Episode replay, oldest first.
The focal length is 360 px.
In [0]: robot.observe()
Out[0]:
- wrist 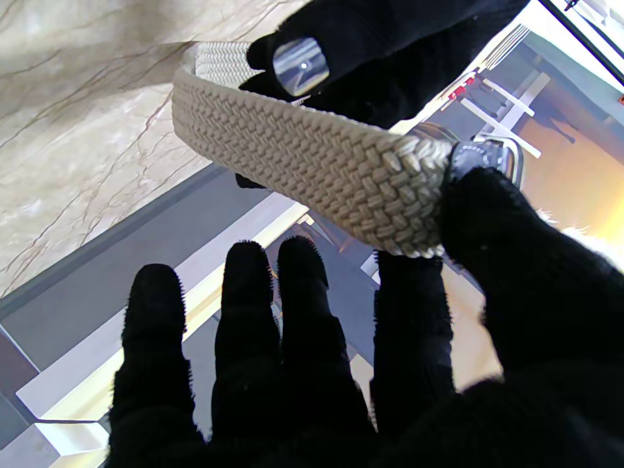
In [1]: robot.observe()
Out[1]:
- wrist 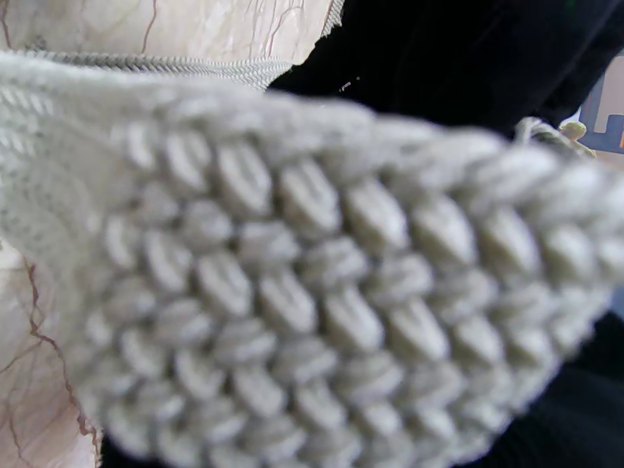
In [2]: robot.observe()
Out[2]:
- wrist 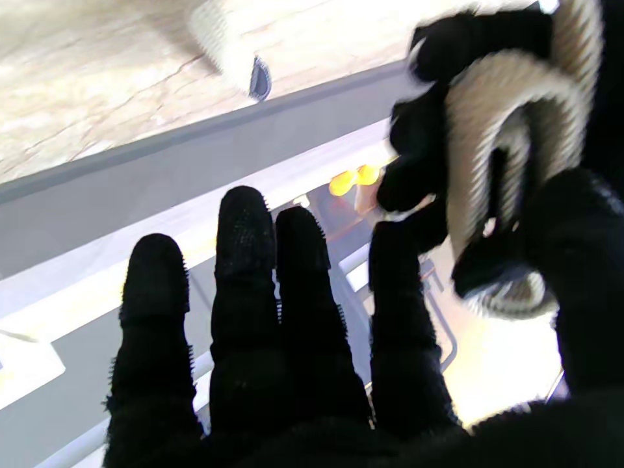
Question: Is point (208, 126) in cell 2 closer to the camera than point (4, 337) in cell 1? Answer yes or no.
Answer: No

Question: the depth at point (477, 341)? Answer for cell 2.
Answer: 54.3 centimeters

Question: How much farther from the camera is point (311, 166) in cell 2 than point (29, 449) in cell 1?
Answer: 31.2 centimeters

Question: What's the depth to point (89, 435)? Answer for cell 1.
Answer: 22.3 centimeters

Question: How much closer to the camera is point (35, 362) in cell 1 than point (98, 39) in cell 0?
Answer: 3.3 centimeters

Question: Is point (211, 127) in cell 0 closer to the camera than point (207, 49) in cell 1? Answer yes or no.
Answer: Yes

